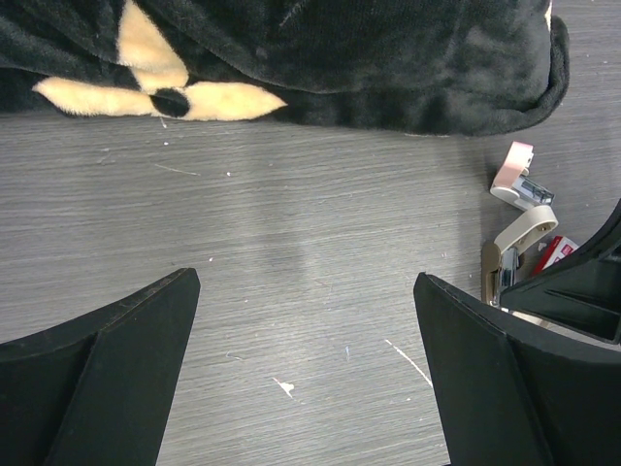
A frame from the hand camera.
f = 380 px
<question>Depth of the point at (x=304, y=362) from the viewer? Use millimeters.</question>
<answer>330</answer>
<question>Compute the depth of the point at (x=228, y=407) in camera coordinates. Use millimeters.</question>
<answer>318</answer>
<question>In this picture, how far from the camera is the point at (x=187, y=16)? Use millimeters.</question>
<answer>199</answer>
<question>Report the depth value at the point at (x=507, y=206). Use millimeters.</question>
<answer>366</answer>
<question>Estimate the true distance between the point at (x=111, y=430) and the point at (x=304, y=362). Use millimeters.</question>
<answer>257</answer>
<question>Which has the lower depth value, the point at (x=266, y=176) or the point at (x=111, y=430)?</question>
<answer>point at (x=111, y=430)</answer>
